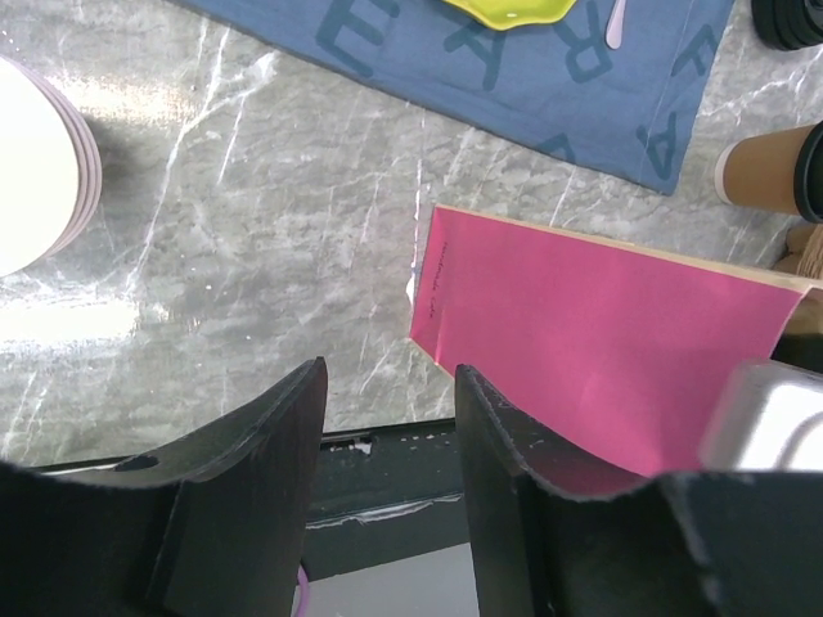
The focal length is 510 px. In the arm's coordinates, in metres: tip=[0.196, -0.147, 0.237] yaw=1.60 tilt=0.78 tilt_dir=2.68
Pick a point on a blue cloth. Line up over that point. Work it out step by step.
Blue cloth: pixel (593, 106)
Where the gripper would land: (268, 272)
Offset right in the image ≈ 0.268 m
Offset up in the image ≈ 0.130 m
Image right, in the arm's axes = (cos(yaw), sin(yaw)) = (cos(1.60), sin(1.60)) = (-0.029, 1.000)
Image up, in the arm's axes = (-sin(yaw), cos(yaw)) = (-1.000, -0.029)
Move = offset right × image right + offset up × image up = 0.268 × (-0.029, 1.000) + 0.130 × (-1.000, -0.029) = (-0.138, 0.264) m
Target = tip + move = (0.196, -0.147) + (-0.138, 0.264) = (0.058, 0.117) m
Length of the move = √((-0.138)² + 0.264²) = 0.298 m
Lined up before moving (within 0.02 m)? 0.298 ≥ 0.02, so no
